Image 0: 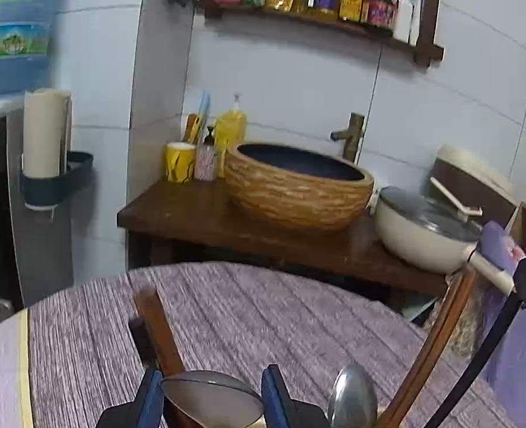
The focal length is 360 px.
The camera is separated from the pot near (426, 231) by 0.723m.
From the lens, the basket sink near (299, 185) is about 0.747m away.
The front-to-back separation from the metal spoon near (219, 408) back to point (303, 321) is 0.411m.
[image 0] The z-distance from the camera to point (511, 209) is 0.907m.
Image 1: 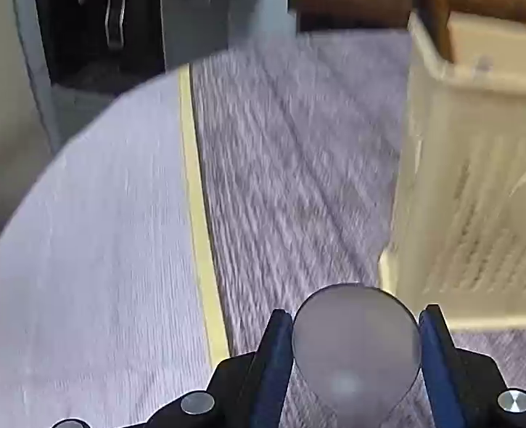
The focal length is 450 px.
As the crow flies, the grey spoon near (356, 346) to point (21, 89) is 0.947m.
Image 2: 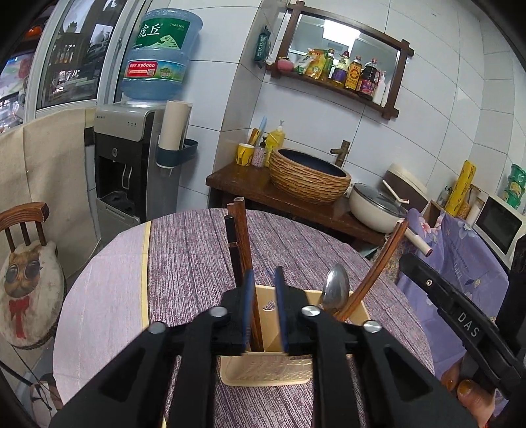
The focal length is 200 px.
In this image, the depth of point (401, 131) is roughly 0.891m.
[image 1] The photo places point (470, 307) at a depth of 0.219m.
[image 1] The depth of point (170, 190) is 0.333m.
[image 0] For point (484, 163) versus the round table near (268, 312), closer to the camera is the round table near (268, 312).
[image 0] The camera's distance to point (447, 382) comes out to 0.444m.
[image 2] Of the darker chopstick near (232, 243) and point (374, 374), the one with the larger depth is the darker chopstick near (232, 243).
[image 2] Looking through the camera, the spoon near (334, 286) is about 0.196m away.
